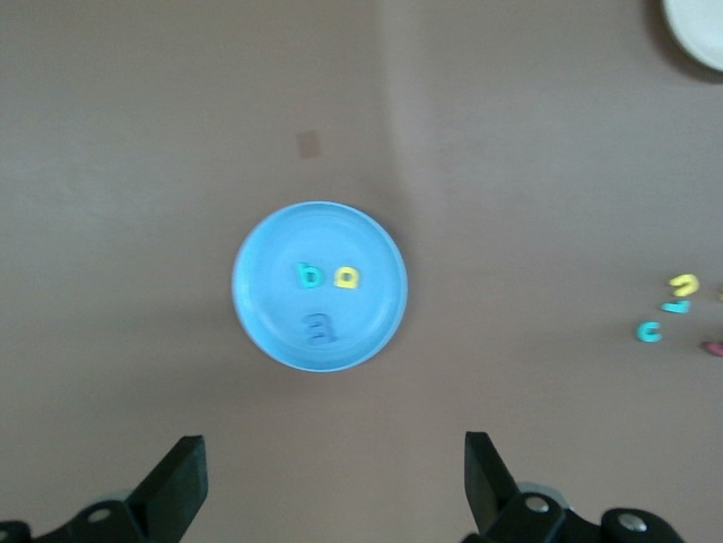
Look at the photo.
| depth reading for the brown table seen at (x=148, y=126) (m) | 0.504 |
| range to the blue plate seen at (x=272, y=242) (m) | 0.509 |
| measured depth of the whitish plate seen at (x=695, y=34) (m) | 0.473 |
